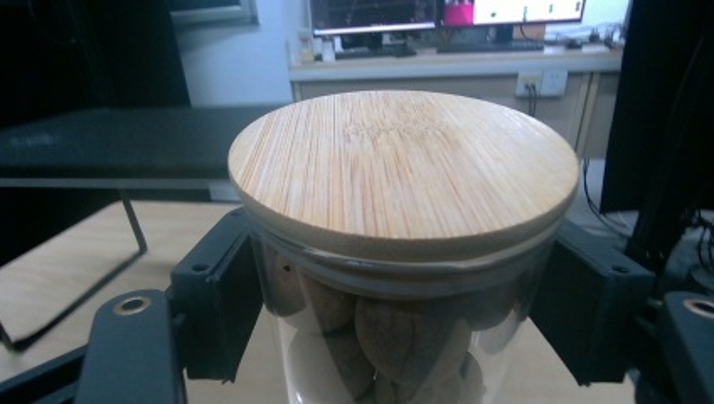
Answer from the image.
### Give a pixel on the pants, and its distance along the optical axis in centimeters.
This photo doesn't show any pants.

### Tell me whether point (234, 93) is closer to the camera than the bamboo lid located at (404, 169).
No

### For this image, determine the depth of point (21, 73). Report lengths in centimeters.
The camera is 138.5 cm from point (21, 73).

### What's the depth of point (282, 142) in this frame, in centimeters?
Somewhere near 7.5 cm.

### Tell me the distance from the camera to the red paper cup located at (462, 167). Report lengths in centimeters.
I'd need a view that shows the red paper cup, and this one doesn't.

